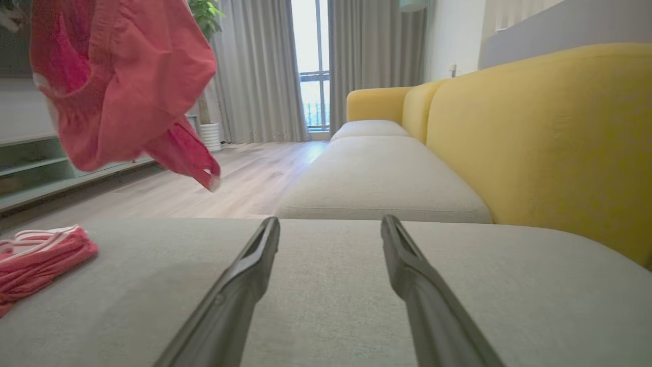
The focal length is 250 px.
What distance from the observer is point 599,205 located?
1.553 feet

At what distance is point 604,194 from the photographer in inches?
18.31

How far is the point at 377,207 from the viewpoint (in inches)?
24.20

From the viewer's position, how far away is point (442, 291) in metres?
0.068

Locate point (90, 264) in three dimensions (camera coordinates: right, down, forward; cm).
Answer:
(-34.7, 9.0, 35.7)

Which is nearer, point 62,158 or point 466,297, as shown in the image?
point 466,297

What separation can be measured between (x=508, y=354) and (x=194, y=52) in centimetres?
39.6

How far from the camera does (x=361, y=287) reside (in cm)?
28.5

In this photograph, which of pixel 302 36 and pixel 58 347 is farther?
pixel 302 36

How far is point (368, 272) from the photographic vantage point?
12.16 inches

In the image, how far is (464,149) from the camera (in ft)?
2.848

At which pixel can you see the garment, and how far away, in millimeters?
(123, 86), 210 millimeters

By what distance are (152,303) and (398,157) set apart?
2.908 feet

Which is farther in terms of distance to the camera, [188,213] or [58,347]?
[188,213]

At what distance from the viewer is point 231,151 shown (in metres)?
3.338

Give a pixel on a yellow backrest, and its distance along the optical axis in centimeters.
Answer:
[534,142], 50.0 centimeters

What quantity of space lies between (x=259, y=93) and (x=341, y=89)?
1.225 m

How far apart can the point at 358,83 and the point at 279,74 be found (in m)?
1.133

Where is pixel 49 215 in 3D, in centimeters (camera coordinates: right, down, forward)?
(-182.0, 8.0, 156.7)
